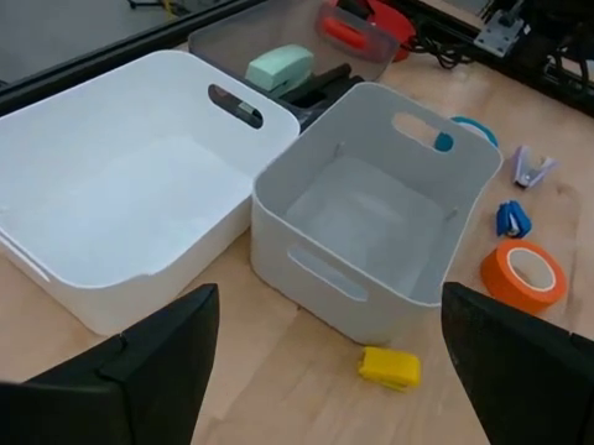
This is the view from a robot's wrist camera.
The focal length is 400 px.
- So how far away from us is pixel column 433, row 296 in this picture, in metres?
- about 0.248 metres
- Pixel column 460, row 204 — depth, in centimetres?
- about 36.6 centimetres
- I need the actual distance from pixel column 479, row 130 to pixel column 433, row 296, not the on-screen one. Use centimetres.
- about 28.3 centimetres
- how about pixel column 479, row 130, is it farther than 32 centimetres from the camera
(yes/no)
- yes
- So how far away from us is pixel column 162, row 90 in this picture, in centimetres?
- about 33.5 centimetres
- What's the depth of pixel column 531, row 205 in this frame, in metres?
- about 0.429 metres
